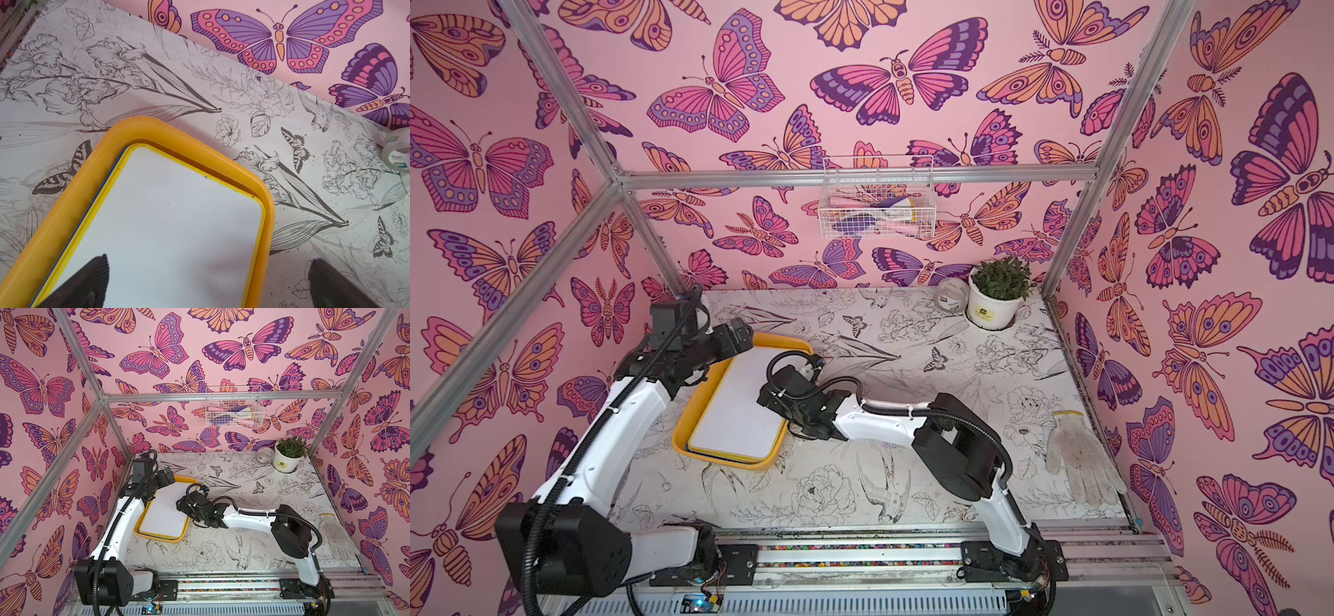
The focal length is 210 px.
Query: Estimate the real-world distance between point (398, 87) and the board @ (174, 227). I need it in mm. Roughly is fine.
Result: 577
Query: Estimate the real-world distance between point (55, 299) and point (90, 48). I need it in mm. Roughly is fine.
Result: 385
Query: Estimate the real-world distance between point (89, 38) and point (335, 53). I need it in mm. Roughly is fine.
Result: 477
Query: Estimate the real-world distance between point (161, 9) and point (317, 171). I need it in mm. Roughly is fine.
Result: 448
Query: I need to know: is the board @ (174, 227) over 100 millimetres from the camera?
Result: Yes
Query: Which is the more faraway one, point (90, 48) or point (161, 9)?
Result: point (161, 9)
